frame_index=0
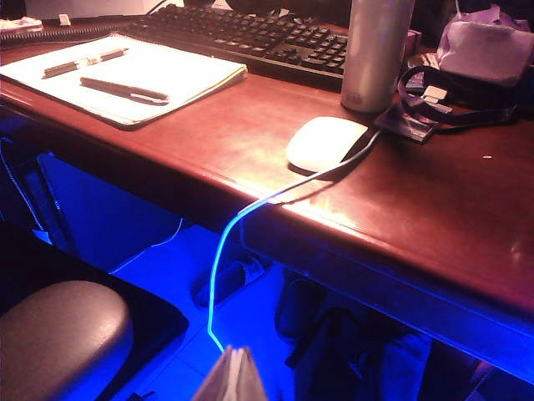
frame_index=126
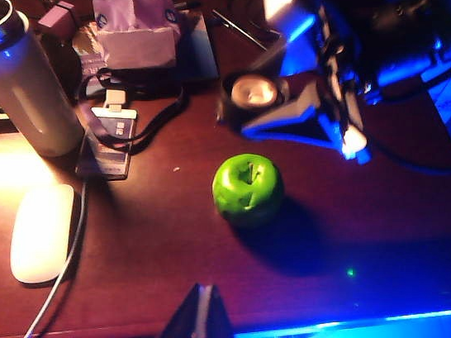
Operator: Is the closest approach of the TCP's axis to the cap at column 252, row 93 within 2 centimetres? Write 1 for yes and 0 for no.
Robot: 0
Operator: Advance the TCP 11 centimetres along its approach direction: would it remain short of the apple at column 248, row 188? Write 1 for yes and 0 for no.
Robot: 1
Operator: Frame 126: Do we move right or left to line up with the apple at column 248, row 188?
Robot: The answer is right.
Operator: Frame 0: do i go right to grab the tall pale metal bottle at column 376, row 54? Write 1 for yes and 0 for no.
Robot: 1
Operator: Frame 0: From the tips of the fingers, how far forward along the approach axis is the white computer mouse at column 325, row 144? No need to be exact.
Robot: 29 centimetres more.
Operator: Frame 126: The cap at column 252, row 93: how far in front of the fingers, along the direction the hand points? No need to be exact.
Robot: Looks like 24 centimetres.
